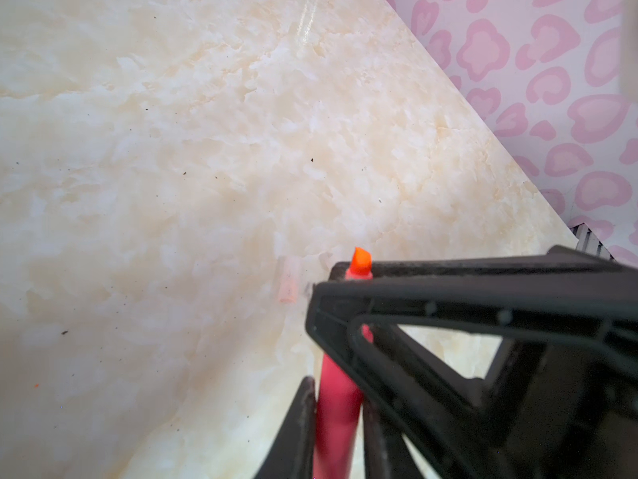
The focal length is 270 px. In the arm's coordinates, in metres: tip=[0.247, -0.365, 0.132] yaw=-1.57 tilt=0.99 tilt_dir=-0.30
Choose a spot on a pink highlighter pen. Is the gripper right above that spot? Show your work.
Pink highlighter pen: pixel (341, 396)
Where the gripper would land: (335, 394)
Error right in the image: about -0.005 m, after correcting for the viewing angle (in raw pixels, the point is right of the landing spot)
Error up in the image: about 0.000 m
Image right, in the arm's axes = (cos(yaw), sin(yaw)) = (cos(-1.57), sin(-1.57)) = (0.001, -1.000)
Image up, in the arm's axes = (-sin(yaw), cos(yaw)) = (1.000, 0.001)
Move = error right * image right + error up * image up = -0.005 * (0.001, -1.000) + 0.000 * (1.000, 0.001) = (0.000, 0.005) m
Target = tip + move = (0.247, -0.365) + (0.000, 0.005) = (0.247, -0.360) m
Length of the move = sqrt(0.000^2 + 0.005^2) = 0.005 m
Lined up (within 0.02 m)? 0.005 < 0.02, so yes
